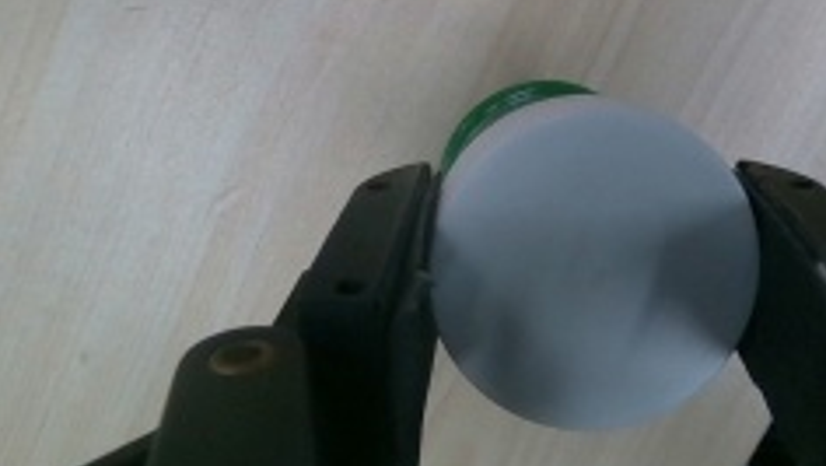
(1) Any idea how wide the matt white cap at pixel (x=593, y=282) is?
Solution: About 4.0 cm.
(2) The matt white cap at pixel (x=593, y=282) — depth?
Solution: About 9.1 cm.
